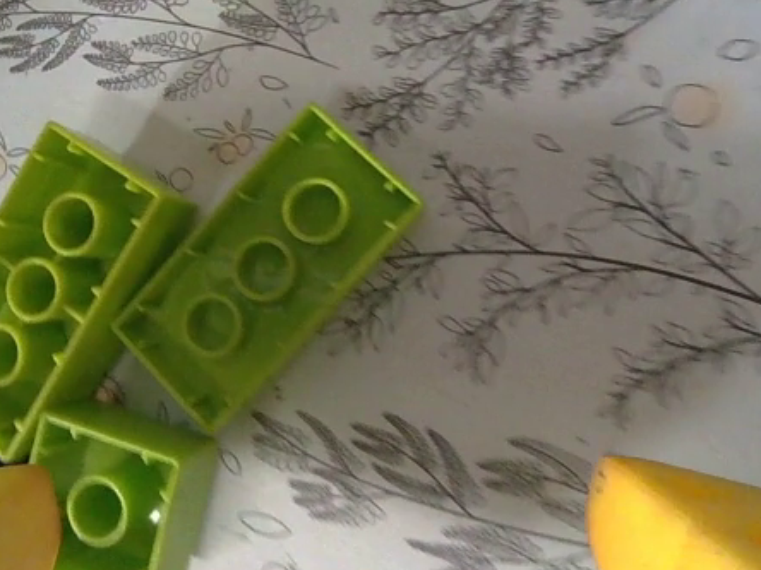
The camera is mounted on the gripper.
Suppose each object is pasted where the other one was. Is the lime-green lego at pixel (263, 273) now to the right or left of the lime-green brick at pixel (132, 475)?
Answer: Left.
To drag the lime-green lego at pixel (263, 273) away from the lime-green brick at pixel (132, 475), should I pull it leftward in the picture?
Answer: No.
